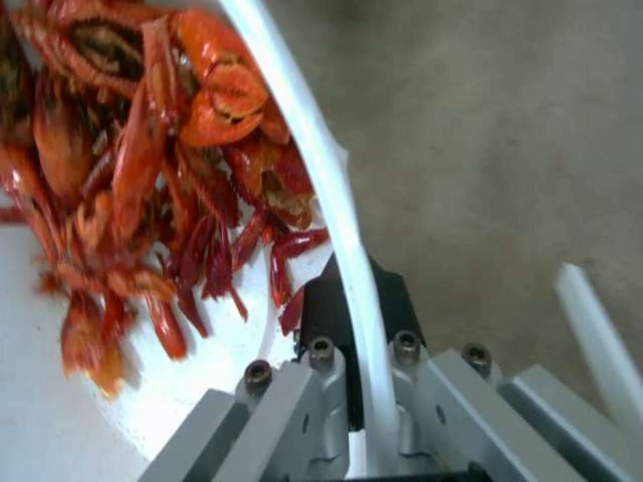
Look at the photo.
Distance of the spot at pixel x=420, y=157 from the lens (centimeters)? The camera is 80.9 cm from the spot at pixel x=420, y=157.
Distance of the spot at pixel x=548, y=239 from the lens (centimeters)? The camera is 75.5 cm from the spot at pixel x=548, y=239.
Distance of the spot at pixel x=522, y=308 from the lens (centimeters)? The camera is 80.8 cm from the spot at pixel x=522, y=308.
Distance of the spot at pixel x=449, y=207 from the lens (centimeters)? The camera is 81.1 cm from the spot at pixel x=449, y=207.
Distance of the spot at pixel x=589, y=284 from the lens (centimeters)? The camera is 74.9 cm from the spot at pixel x=589, y=284.
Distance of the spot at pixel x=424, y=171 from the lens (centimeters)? The camera is 81.3 cm from the spot at pixel x=424, y=171.
